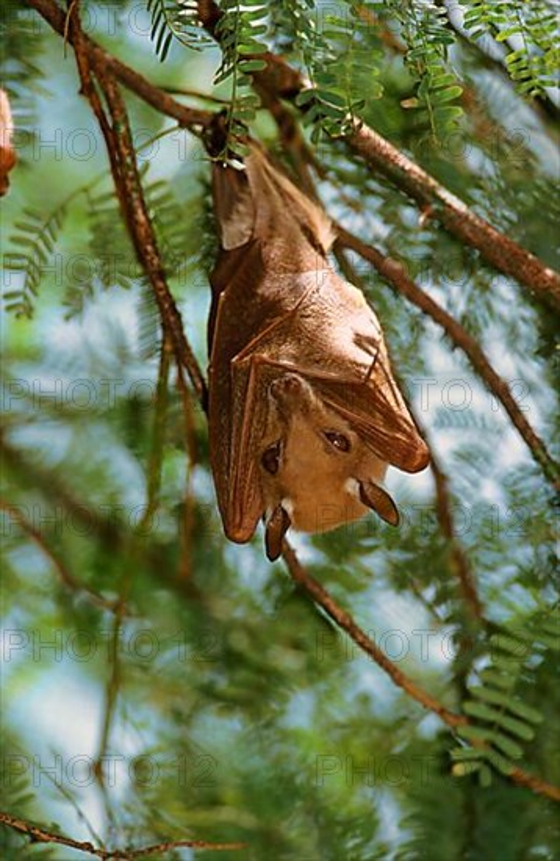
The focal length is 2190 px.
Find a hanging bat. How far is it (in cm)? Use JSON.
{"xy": [296, 368], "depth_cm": 87.9}
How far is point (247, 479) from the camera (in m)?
0.877
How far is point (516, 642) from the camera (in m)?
0.958
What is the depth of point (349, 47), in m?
0.777
